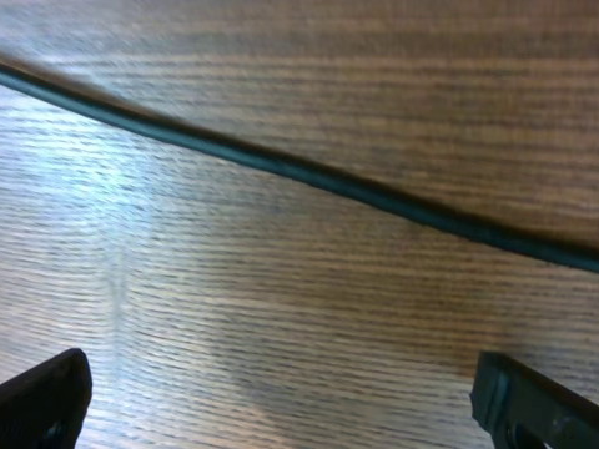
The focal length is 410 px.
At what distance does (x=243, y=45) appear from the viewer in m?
0.11

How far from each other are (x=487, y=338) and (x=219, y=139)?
8.7 cm

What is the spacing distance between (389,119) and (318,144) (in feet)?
0.06

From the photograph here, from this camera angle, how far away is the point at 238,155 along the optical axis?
0.11 m

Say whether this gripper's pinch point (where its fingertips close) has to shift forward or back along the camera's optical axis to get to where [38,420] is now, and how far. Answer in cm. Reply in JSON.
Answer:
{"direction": "back", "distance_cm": 2.1}

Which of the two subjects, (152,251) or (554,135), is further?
(152,251)

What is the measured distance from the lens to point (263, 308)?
0.374ft

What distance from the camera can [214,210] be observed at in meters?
0.11

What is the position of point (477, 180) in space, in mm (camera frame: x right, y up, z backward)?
(43, 11, -98)

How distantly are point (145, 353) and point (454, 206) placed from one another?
100mm

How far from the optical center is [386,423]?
111 mm

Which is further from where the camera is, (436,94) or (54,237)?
(54,237)

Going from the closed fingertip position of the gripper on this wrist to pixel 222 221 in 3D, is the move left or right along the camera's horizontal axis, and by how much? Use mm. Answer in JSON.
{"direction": "left", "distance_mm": 19}

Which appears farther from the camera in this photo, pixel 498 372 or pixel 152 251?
pixel 152 251

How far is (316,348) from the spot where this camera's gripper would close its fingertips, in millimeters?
19

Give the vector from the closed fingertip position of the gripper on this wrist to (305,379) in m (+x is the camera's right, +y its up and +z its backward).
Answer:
(0.004, -0.009, -0.020)

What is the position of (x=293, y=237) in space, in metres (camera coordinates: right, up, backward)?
(-0.002, -0.004, -0.110)

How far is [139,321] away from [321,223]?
6.5 centimetres

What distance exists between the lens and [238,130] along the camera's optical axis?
10.9 cm

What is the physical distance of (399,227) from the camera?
10.4 cm

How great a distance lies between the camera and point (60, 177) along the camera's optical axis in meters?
0.12

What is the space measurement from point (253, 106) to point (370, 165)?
34 mm

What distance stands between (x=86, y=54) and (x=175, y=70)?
29 mm

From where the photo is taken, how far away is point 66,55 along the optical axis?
0.383 feet

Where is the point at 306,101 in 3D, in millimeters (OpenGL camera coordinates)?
(2, 32, -104)
